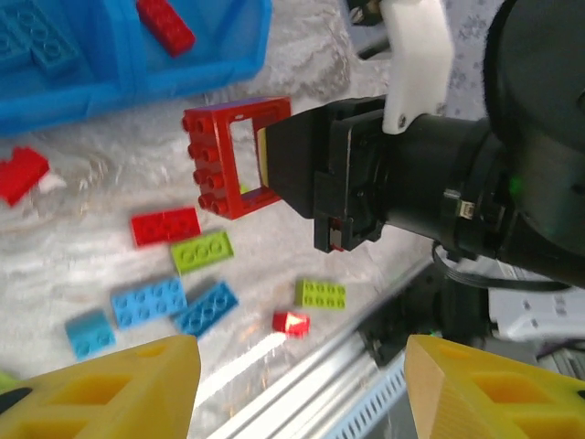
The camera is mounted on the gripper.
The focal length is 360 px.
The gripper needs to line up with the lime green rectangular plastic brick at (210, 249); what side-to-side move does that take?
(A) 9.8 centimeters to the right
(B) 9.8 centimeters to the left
B
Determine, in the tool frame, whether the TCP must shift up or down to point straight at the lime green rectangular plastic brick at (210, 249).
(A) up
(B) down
B
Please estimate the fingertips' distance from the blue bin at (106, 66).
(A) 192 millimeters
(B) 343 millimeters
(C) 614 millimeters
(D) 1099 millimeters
B
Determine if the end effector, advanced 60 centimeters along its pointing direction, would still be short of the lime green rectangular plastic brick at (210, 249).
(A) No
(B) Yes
A
